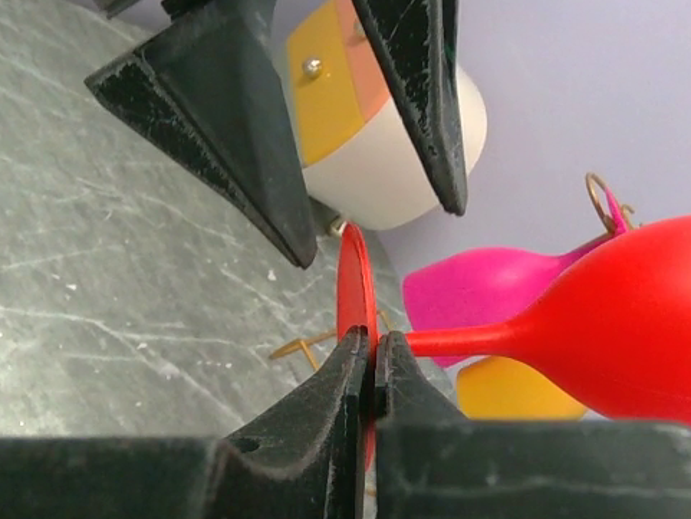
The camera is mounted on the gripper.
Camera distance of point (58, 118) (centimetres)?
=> It's about 51.2 centimetres away.
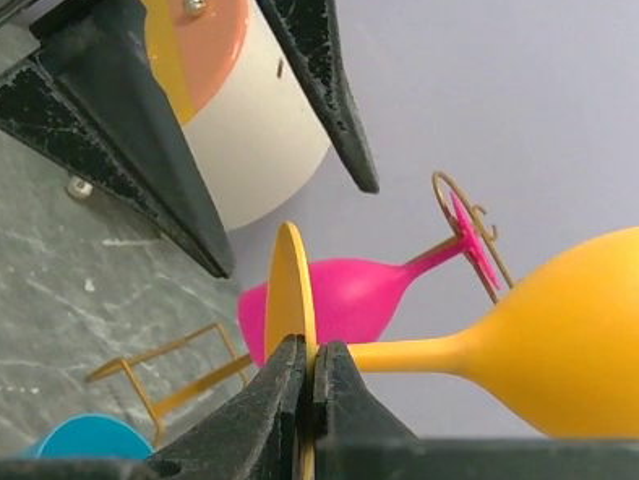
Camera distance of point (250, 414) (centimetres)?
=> It's about 9.6 centimetres away.
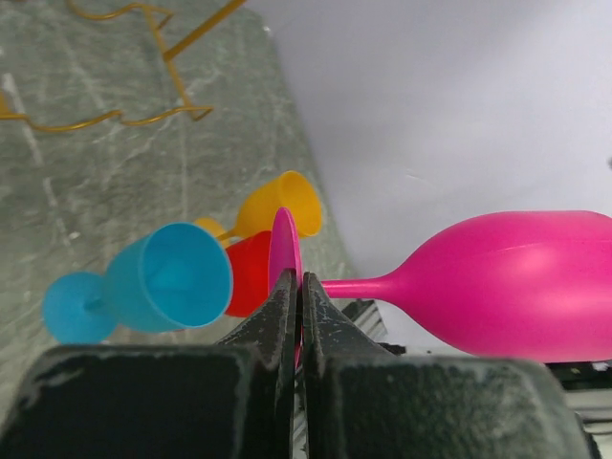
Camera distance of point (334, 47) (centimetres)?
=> It's about 86.5 centimetres away.
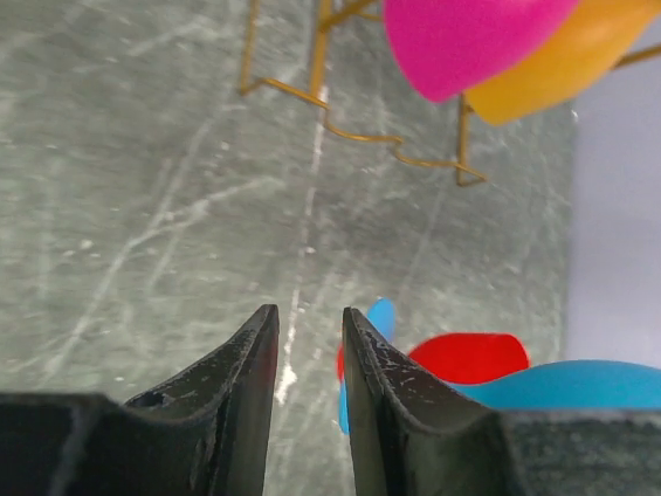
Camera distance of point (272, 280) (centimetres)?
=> It's about 42.5 centimetres away.
